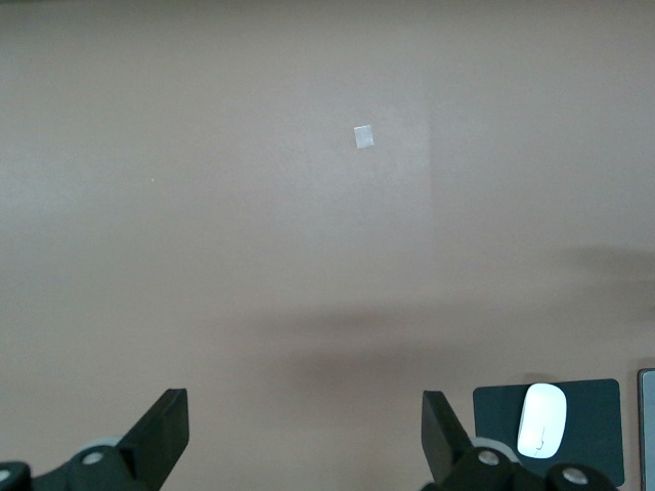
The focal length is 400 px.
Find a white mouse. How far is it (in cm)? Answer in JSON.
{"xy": [542, 425], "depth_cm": 55.5}
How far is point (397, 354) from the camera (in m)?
0.586
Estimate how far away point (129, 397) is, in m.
0.627
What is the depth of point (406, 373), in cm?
58.7
